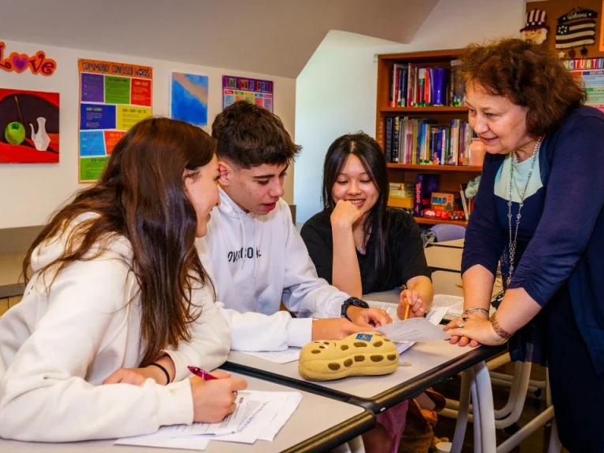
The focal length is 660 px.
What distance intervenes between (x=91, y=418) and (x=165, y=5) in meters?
2.21

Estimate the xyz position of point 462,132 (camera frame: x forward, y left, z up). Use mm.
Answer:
(4353, -1061, 620)

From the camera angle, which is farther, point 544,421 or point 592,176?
point 544,421

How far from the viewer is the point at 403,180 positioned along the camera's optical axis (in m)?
4.80

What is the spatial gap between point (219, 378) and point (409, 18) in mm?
3688

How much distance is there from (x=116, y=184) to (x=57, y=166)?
5.25ft

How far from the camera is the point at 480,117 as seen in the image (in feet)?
5.12

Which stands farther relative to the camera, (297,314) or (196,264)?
(297,314)

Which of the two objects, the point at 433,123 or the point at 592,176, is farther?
the point at 433,123

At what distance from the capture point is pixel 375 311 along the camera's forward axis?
1718 mm

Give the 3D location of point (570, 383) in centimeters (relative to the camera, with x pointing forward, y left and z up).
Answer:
(166, -68, -40)

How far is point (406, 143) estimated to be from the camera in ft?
15.0

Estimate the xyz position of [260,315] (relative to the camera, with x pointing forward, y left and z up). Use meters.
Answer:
(1.58, 0.10, -0.21)

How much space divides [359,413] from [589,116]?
0.87 m

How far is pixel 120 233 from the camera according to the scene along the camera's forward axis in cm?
119

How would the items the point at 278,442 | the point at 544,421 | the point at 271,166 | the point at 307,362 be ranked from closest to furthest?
the point at 278,442
the point at 307,362
the point at 271,166
the point at 544,421

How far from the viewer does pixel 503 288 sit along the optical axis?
203 centimetres

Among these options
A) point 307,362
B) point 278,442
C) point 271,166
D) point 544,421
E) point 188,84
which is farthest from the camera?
point 188,84

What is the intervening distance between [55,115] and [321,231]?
120 centimetres

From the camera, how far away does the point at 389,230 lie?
2386 mm

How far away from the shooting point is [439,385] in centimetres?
334

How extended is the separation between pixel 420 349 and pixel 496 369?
232cm

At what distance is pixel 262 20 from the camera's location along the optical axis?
3288 millimetres
